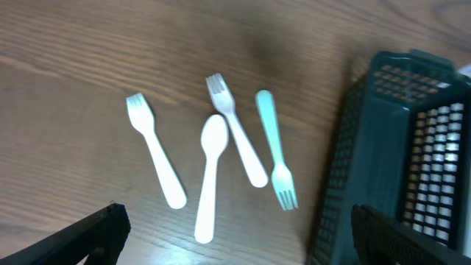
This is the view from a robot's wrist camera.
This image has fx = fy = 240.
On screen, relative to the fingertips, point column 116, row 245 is lower.
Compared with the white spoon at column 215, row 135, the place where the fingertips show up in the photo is lower.
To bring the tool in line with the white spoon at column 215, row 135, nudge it left.
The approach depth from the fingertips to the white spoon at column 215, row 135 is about 21 cm.
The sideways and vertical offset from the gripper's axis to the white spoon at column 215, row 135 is 3 cm to the left and 7 cm down.
